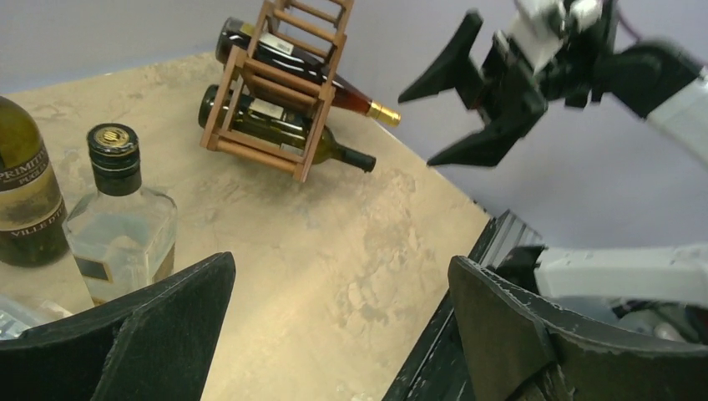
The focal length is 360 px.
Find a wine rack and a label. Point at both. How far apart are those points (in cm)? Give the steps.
Wine rack: pixel (274, 85), depth ≈ 46.0 cm
Label: pixel (32, 209), depth ≈ 34.8 cm
Difference in the image plane ≈ 26.2 cm
Depth difference = 46.0 - 34.8 = 11.2 cm
Total distance = √(difference in the image plane² + depth difference²) = √(26.2² + 11.2²) = 28.5 cm
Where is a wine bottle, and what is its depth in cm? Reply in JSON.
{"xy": [276, 53], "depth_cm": 55.5}
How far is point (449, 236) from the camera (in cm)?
72.2
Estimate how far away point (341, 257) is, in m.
0.591
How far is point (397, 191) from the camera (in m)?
0.743
